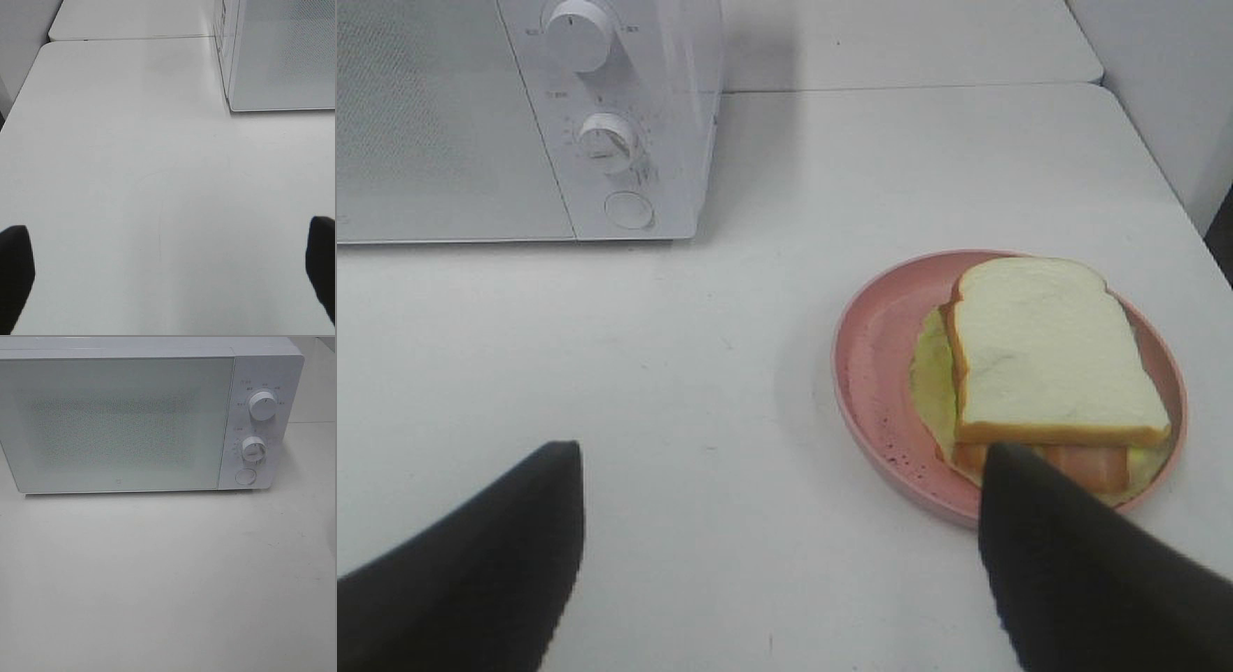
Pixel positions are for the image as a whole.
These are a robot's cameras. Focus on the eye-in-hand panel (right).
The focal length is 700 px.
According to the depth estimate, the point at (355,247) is twenty-two inches from the camera.
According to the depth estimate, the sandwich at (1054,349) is sixteen inches from the camera.
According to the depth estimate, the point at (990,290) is seventeen inches from the camera.
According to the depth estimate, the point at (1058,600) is four inches from the camera.
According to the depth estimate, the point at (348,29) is seventeen inches from the camera.
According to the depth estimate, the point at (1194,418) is seventeen inches from the camera.
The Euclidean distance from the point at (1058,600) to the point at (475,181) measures twenty inches.
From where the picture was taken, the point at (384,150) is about nineteen inches away.
